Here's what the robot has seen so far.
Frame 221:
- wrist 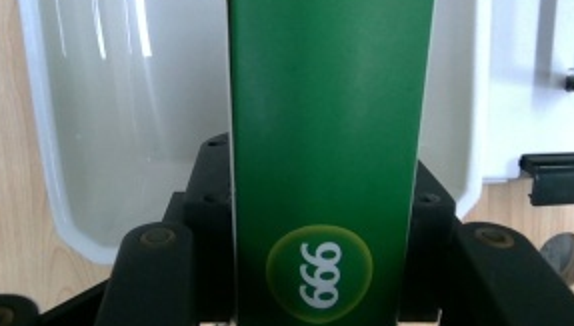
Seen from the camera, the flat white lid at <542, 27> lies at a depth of 11 inches.
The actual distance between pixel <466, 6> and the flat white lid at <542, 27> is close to 6 inches.
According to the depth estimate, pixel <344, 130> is 3 inches from the camera.
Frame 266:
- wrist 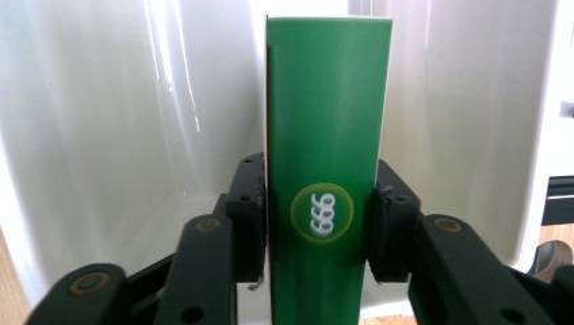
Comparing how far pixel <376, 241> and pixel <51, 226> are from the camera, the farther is pixel <51, 226>.
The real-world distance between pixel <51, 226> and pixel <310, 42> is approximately 4 inches.
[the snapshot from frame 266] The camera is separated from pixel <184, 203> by 9 inches.
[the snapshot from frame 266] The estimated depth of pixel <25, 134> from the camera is 4 inches.
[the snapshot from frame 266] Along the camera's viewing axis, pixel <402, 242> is 3 inches out.
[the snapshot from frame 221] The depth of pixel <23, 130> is 11 inches.
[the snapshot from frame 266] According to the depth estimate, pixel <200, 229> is 3 inches from the camera.
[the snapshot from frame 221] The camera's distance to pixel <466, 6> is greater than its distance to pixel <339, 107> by 4 inches.
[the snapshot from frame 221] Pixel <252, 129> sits 3 inches from the camera.
